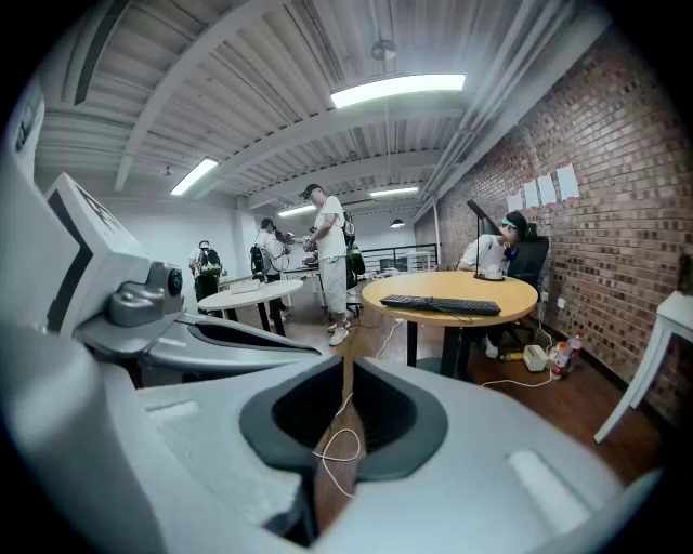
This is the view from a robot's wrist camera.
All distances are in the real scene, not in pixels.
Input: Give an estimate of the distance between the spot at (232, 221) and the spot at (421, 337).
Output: 5.12 m
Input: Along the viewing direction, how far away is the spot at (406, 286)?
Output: 0.99 m
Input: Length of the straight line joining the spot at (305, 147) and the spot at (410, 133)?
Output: 1.93 m
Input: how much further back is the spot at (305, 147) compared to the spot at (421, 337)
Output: 0.81 m
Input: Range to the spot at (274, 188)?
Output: 3.80 m
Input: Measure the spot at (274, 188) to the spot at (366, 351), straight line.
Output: 4.32 m
